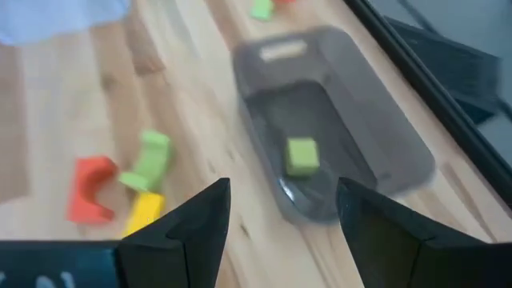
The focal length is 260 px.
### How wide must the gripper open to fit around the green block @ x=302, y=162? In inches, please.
About 1.3 inches, judging by the image.

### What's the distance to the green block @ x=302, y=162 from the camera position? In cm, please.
About 27.1 centimeters.

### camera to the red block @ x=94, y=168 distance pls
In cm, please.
I'd estimate 25.4 centimeters.

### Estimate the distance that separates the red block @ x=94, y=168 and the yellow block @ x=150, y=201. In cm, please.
My estimate is 6.4 centimeters.

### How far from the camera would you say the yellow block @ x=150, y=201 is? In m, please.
About 0.252 meters from the camera.

